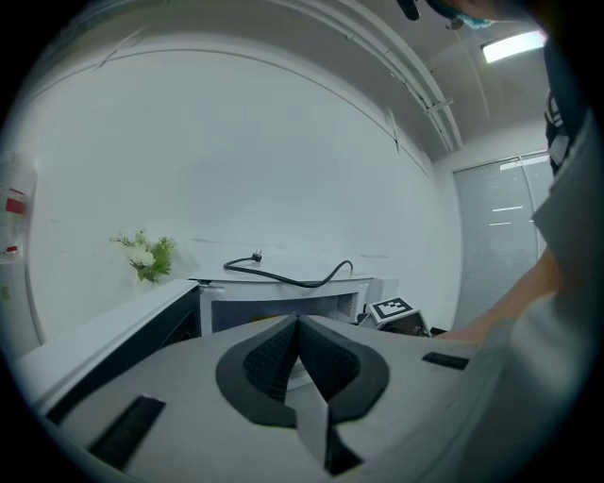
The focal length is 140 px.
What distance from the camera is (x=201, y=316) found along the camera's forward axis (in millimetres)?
161

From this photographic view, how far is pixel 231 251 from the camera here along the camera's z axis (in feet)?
1.544

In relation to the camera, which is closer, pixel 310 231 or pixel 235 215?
pixel 235 215

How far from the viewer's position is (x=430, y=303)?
1.340 meters

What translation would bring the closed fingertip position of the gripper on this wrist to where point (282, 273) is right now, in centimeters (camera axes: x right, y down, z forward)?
(-8.7, 7.0, 43.4)

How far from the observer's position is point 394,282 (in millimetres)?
323

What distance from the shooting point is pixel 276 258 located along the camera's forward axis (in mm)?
539

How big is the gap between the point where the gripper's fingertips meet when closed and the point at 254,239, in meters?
0.446

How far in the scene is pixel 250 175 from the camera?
51.2cm

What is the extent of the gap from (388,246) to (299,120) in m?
0.940

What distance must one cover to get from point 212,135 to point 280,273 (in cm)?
63.0

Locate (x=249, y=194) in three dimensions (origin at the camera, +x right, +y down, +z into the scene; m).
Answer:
(-0.202, -0.179, 0.509)

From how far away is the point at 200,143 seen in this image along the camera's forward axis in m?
0.423

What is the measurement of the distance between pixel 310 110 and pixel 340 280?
3.039 feet

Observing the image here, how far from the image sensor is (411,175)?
1172 mm

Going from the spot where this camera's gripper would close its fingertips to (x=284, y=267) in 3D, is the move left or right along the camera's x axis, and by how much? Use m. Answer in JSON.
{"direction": "left", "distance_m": 0.080}

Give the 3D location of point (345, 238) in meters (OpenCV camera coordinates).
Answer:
(0.218, -0.017, 0.705)

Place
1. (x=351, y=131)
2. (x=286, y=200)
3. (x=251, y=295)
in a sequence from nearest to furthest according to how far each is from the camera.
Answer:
(x=251, y=295), (x=286, y=200), (x=351, y=131)

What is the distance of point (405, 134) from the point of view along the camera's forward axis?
1.270 meters

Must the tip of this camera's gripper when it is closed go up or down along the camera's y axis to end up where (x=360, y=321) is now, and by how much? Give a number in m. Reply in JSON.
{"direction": "down", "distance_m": 0.086}

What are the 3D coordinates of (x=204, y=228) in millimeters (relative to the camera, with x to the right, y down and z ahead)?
(-341, -45, 435)

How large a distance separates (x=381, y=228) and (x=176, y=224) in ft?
3.438

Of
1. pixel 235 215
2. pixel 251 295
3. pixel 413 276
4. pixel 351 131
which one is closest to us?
pixel 251 295

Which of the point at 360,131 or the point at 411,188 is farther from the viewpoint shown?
the point at 411,188

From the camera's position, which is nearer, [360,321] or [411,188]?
[360,321]

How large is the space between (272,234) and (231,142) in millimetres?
419

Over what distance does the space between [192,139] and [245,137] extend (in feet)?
0.717
